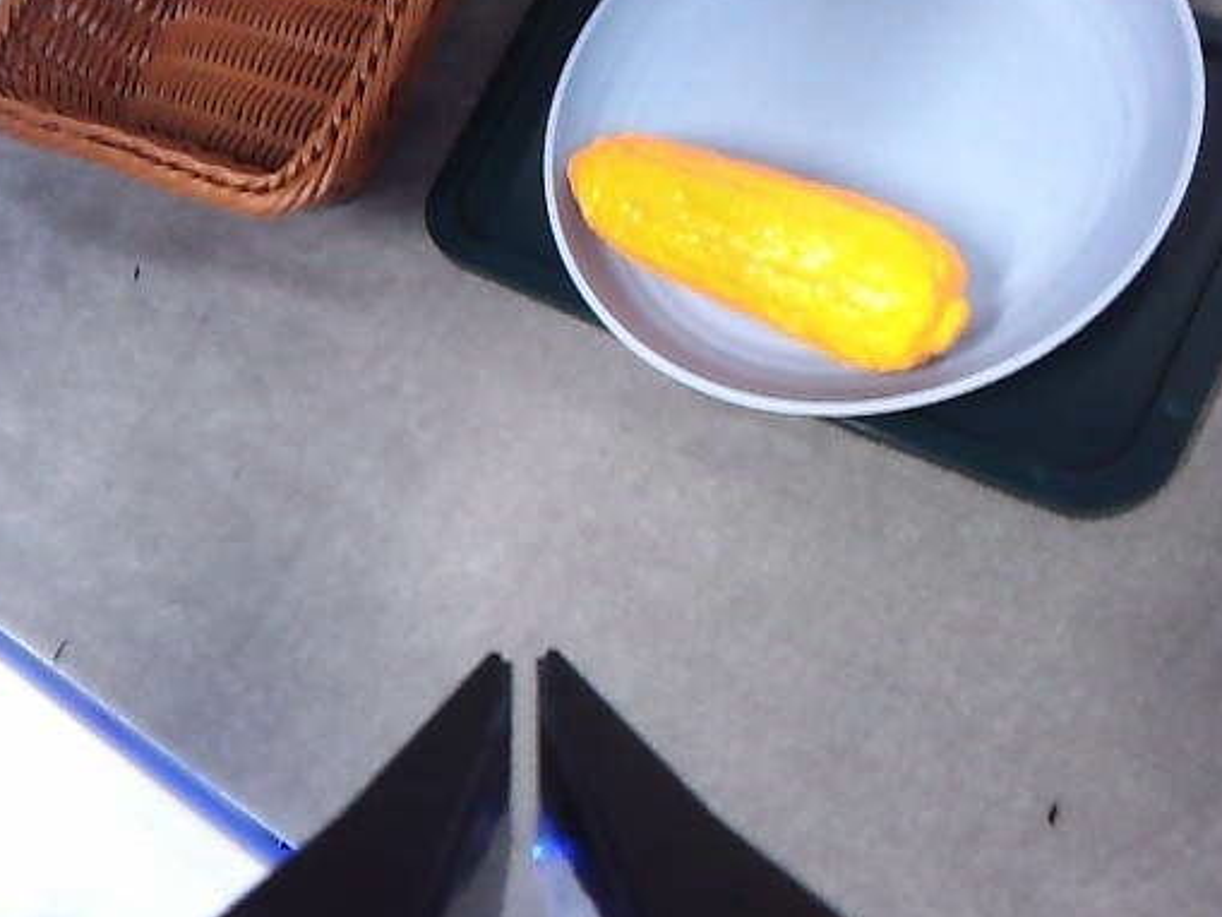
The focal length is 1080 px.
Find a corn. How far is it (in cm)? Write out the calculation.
Pixel: (822, 260)
Edge pixels: (576, 155), (963, 326)
Size in pixels = √((963 − 576)² + (326 − 155)²) = 423 px
Actual size ≈ 13.3 cm
Distance from the camera = focal length × actual size ÷ size in pixels = 1080 × 13.3 ÷ 423 = 34.0 cm
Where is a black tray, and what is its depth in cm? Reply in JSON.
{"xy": [1083, 433], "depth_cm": 31.6}
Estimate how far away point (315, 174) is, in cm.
36.7
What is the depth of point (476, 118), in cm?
42.2
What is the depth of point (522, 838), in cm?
33.6
